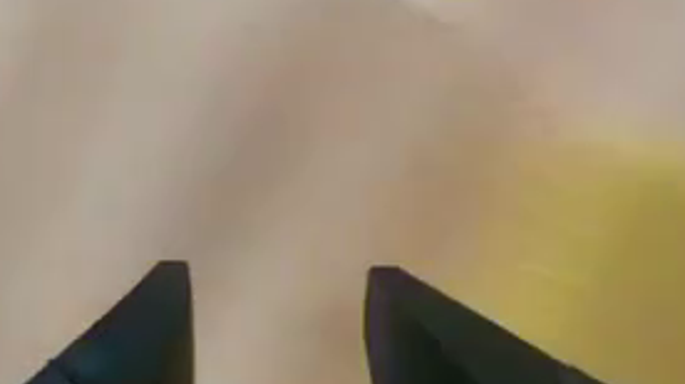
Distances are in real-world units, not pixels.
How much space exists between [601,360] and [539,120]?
78 millimetres

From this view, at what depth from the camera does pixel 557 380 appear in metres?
0.08

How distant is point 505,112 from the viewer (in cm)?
25.2

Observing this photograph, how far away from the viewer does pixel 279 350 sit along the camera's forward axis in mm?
262

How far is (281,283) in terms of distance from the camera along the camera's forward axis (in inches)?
10.16

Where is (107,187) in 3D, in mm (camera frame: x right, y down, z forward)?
(-75, -2, 250)

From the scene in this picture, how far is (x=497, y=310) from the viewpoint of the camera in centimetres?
26.3

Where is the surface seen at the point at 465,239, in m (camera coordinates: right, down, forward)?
(0.036, 0.014, 0.258)

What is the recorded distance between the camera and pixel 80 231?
0.827 feet

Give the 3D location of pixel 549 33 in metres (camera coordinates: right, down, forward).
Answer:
(0.060, -0.047, 0.248)

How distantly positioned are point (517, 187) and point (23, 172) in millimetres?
155

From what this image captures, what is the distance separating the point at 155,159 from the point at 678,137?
157mm

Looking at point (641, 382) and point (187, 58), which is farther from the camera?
point (641, 382)

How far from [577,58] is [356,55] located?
65 mm

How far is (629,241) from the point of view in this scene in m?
0.26

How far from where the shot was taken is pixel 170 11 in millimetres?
241

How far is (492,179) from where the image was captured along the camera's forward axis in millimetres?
255

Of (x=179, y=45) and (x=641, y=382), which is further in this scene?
(x=641, y=382)

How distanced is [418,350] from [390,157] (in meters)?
0.17

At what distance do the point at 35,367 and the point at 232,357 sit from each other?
0.218 ft
